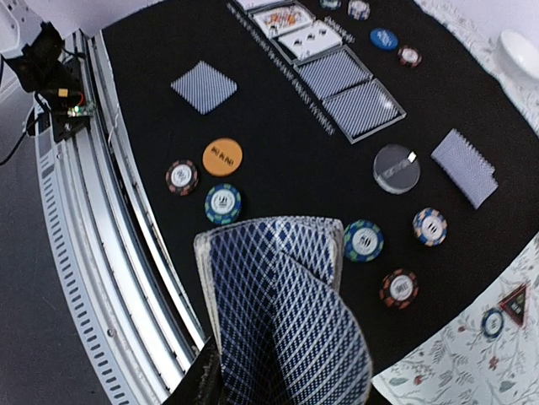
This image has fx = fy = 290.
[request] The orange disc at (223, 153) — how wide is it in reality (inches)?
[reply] Approx. 2 inches
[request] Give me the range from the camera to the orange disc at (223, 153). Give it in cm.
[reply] Approx. 34 centimetres
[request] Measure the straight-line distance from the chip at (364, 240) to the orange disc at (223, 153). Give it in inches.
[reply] Approx. 7 inches
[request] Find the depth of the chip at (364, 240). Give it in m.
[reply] Approx. 0.28 metres
